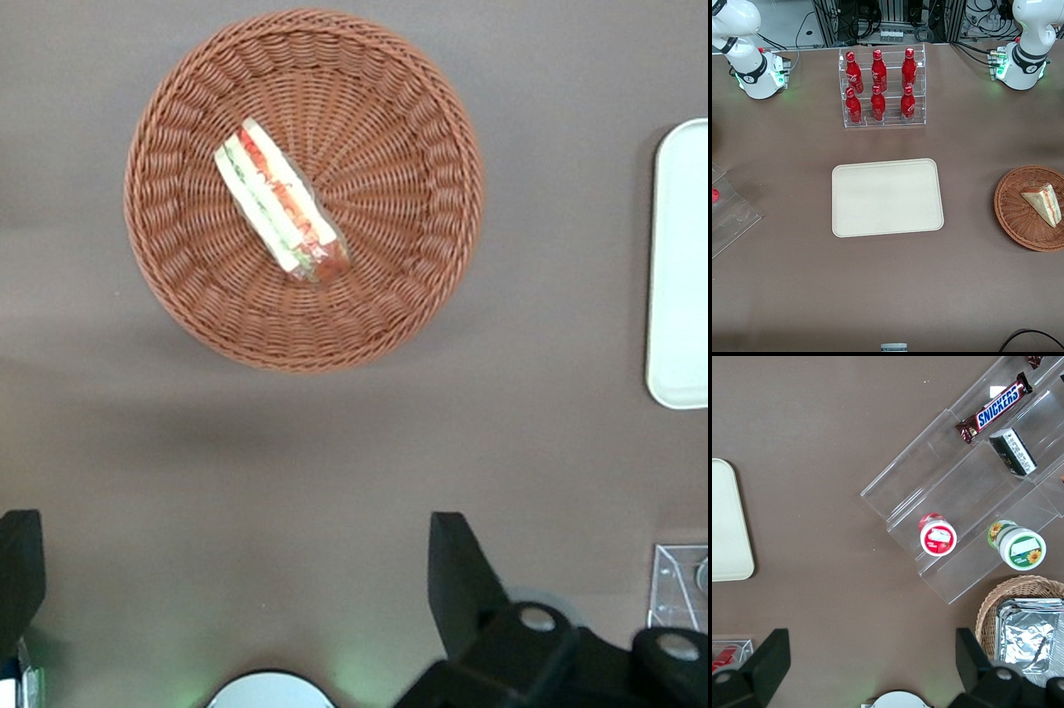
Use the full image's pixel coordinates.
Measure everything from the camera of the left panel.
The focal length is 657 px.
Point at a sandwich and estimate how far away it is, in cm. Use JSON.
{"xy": [283, 205], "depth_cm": 49.1}
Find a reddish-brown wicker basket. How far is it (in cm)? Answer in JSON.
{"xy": [186, 271], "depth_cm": 58.2}
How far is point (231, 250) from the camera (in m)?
0.592
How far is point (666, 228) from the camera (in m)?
0.591
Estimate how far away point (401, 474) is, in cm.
64.7
